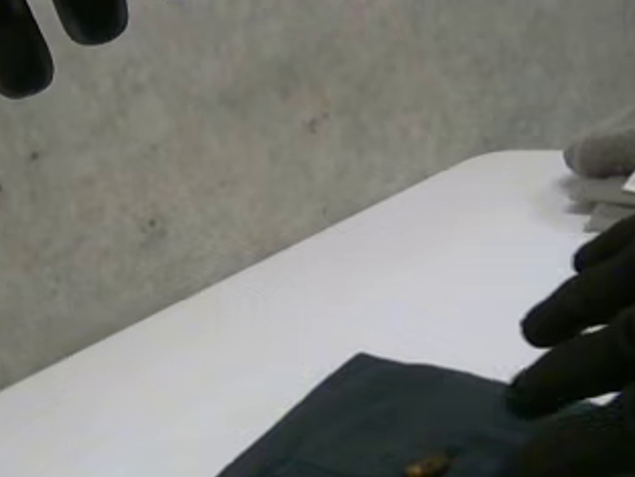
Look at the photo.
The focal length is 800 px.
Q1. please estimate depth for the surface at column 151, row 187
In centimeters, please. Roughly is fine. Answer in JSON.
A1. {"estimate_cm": 72}

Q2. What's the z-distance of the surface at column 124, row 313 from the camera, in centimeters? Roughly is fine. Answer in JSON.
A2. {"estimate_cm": 71}

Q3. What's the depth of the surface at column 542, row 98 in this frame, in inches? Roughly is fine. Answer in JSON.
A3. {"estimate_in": 41}

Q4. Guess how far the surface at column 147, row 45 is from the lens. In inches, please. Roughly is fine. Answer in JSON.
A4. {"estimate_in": 28}

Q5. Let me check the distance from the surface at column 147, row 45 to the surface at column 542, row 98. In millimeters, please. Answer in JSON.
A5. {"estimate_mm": 553}

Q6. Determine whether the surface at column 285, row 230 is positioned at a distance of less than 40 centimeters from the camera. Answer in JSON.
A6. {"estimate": false}

